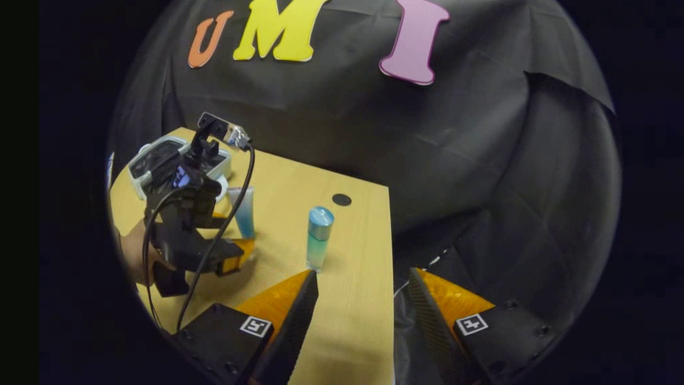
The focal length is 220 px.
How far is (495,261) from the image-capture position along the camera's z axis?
0.603 metres

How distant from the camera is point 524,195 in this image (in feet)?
1.786

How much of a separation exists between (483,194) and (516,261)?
0.327m

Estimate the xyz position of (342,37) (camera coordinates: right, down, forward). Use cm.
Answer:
(-1.2, -53.1, 51.8)

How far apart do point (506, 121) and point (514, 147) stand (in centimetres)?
11.4

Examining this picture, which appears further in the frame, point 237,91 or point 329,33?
point 237,91

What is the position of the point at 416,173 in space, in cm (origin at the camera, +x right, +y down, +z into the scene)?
(25.9, -7.5, 73.5)

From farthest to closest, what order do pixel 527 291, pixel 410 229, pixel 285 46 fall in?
pixel 410 229 → pixel 285 46 → pixel 527 291

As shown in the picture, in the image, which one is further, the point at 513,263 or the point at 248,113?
the point at 248,113

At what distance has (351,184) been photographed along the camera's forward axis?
743 mm

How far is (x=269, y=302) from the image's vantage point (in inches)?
4.00

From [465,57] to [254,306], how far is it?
0.788m

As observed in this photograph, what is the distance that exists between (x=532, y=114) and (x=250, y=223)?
91.4 centimetres

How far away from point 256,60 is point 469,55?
0.699m

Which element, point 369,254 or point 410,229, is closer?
point 369,254

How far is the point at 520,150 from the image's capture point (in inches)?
22.66

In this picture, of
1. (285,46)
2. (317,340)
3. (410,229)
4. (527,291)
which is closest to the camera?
(317,340)

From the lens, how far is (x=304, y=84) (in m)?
0.622

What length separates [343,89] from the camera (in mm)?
614

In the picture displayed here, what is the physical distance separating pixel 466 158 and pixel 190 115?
1134 millimetres

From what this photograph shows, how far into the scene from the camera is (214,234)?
43.9 cm

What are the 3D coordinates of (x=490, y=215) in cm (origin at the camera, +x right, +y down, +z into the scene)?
(55.5, 9.9, 69.6)

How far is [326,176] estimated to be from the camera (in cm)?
75.1
